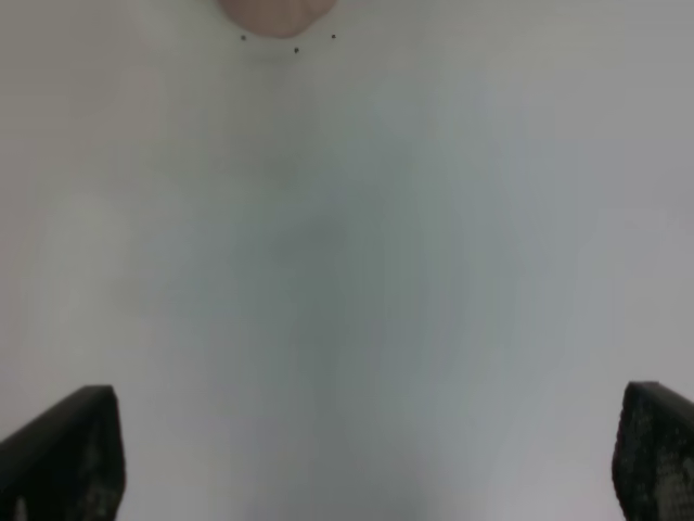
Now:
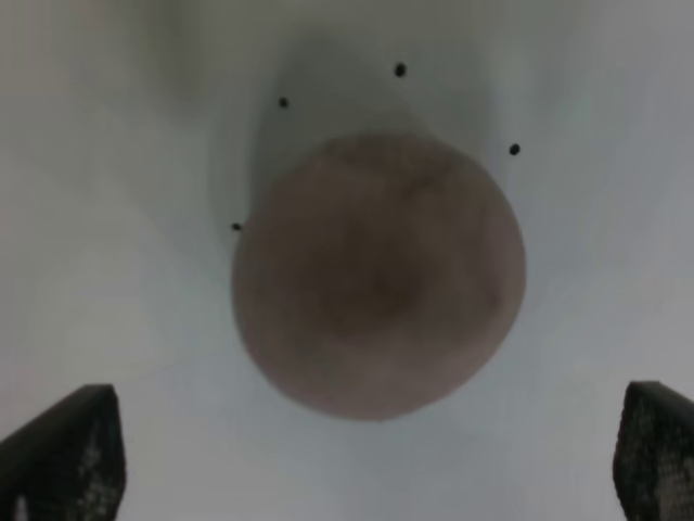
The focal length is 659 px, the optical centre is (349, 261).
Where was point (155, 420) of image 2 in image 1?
[162, 102]
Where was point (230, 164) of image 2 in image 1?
out of view
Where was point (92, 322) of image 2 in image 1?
[129, 47]
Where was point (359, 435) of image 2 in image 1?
[275, 102]
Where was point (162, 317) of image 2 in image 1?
[165, 42]
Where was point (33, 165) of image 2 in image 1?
out of view
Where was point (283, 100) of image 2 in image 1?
out of view
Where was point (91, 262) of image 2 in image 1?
[129, 15]
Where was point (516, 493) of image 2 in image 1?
[367, 130]
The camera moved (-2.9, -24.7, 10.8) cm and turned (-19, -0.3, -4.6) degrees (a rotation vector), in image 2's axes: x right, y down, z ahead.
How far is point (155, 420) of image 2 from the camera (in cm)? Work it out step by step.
Same point in image 1: (162, 102)
Lens distortion: small
With the camera's turn undone = (162, 102) rotated by (19, 0.3, 4.6) degrees = (162, -177)
Disparity in y = -177 - 420 = -597 px
Pixels from centre = -177 - 261 = -438 px
Depth = (focal length * move down - pixels from centre * move ahead) / disparity = (659 * (-24.7) - (-438) * 10.8) / (-597) = (-16277.3 - (-4730.4)) / (-597) = -11546.9 / (-597) = 19.3 cm
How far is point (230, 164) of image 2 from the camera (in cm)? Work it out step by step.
Same point in image 1: out of view, so can't triangulate
Depth by eye: about 17.5 cm
